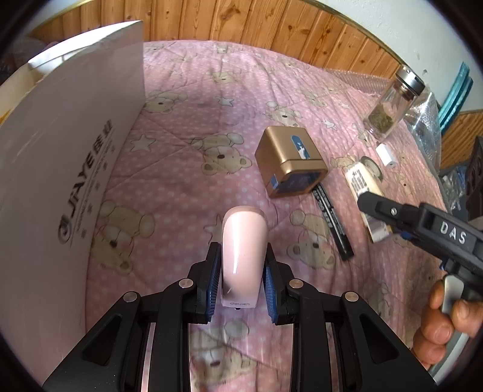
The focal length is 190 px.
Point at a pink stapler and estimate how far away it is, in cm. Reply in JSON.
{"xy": [245, 229], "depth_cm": 9.1}
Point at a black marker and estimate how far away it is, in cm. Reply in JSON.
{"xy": [343, 244], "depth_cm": 15.8}
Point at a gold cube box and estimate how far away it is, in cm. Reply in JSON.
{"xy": [290, 163], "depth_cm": 14.1}
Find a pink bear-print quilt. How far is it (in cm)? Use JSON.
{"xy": [185, 166], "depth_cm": 17.2}
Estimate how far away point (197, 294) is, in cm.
7.2
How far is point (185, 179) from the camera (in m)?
0.165
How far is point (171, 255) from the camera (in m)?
0.131
